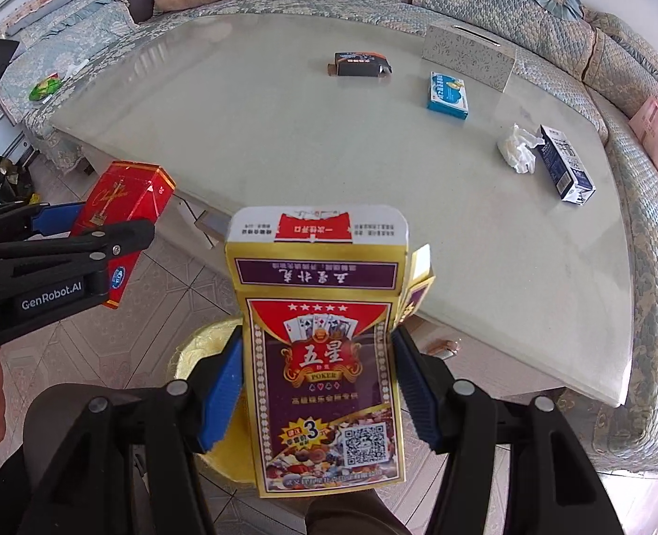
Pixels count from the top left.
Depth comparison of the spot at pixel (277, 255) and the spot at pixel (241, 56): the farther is the spot at pixel (241, 56).
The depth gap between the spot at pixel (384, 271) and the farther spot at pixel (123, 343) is 57.0 centimetres.
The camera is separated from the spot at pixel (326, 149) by 32.5 centimetres.
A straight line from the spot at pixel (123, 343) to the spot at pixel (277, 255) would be 84.0 centimetres long.
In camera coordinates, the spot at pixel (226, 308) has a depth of 71.8 centimetres.
